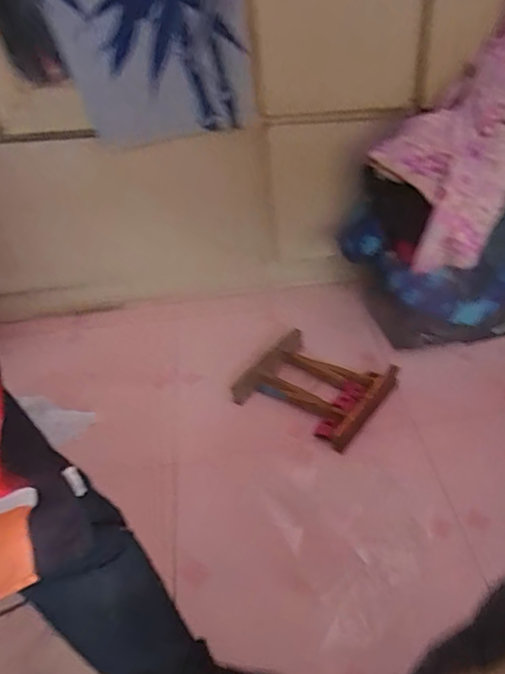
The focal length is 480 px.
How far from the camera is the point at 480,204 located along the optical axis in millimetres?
1029

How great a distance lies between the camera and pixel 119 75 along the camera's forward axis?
128.1cm

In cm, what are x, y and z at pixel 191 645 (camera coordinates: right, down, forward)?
(-8.4, 43.4, 62.9)

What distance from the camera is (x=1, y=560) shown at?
439 mm

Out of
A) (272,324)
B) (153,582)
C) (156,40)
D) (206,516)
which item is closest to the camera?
(153,582)

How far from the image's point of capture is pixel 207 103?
51.31 inches

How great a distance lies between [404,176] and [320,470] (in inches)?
27.06

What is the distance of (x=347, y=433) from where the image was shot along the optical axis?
3.653ft

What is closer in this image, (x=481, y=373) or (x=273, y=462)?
(x=273, y=462)

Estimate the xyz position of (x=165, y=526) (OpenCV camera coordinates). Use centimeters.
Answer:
(-18.1, 42.5, 104.3)

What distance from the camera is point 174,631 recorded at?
61.2 cm

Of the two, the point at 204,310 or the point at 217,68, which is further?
the point at 204,310

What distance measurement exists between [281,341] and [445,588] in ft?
2.675

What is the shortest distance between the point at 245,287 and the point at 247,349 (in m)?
0.226

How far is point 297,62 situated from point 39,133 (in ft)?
2.679

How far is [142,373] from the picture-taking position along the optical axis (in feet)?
4.730

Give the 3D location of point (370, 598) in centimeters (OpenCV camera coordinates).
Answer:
(22.5, 50.5, 81.8)

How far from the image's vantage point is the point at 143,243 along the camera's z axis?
158.1 cm

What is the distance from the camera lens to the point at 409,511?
2.967 ft

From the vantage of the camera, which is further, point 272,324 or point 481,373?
point 272,324

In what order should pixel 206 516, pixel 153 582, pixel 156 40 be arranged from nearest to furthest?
pixel 153 582 < pixel 206 516 < pixel 156 40

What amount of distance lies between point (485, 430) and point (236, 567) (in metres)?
0.720

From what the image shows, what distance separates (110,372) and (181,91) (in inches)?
28.60
